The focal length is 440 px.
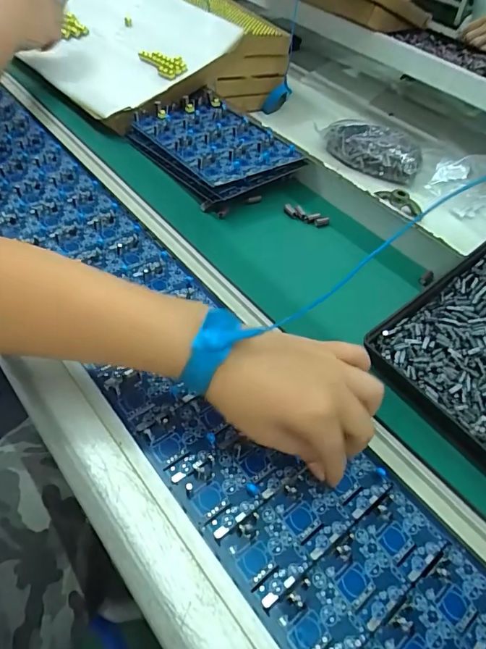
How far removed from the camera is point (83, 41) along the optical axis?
0.70 metres

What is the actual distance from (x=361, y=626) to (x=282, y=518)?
3.02 inches

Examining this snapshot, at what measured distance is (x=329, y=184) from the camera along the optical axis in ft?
1.74

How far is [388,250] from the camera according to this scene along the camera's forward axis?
48.9cm

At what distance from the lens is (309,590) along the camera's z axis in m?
0.28

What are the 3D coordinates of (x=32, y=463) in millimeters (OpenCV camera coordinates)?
(-216, 142, 448)

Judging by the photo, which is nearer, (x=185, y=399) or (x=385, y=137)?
(x=185, y=399)

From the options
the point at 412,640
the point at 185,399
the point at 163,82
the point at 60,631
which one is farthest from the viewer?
the point at 163,82

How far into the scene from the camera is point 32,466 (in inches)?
17.50

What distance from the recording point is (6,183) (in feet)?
1.69

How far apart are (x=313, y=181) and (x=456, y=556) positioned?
41.4cm

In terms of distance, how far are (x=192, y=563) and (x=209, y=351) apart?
13.1 centimetres

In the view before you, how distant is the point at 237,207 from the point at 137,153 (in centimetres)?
16.9

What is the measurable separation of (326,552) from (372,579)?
1.30 inches

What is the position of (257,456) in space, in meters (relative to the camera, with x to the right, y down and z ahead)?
(0.011, 0.101, 0.334)

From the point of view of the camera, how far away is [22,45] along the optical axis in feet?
1.93

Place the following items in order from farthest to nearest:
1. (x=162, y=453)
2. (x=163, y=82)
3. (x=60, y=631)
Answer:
(x=163, y=82)
(x=60, y=631)
(x=162, y=453)

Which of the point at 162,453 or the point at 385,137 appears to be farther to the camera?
the point at 385,137

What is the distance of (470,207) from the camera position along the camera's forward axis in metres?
0.75

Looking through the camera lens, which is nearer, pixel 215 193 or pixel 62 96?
pixel 215 193

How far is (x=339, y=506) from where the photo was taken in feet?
1.03

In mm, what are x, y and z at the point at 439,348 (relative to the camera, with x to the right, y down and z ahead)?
(169, 20, 377)

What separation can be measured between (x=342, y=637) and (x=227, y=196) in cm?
41.3
